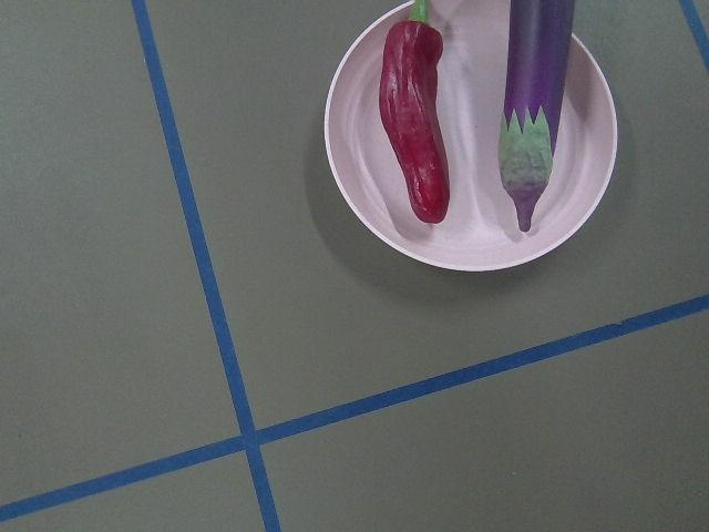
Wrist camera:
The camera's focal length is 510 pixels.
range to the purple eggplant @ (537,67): 32.9 centimeters
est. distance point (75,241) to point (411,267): 24.2 centimeters
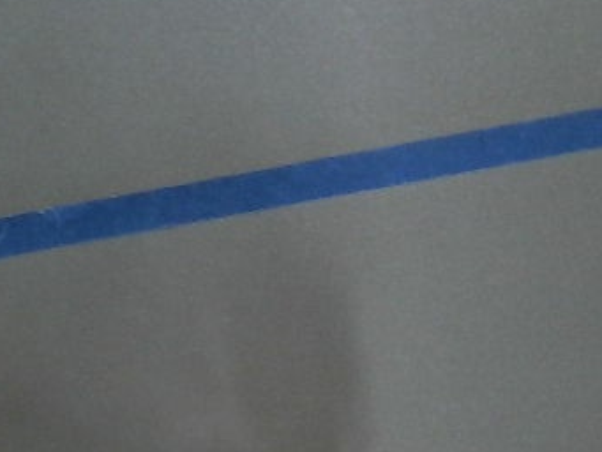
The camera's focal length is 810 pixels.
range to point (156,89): 20.3 centimeters
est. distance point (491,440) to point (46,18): 15.5 centimeters
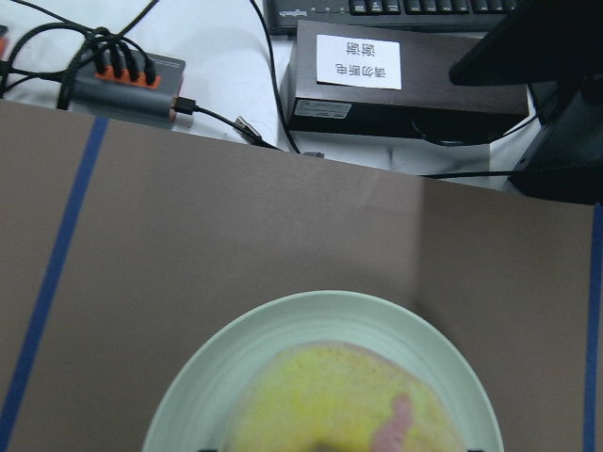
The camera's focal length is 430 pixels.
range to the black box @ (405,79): 40.4 centimeters
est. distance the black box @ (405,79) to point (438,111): 4.3 centimeters
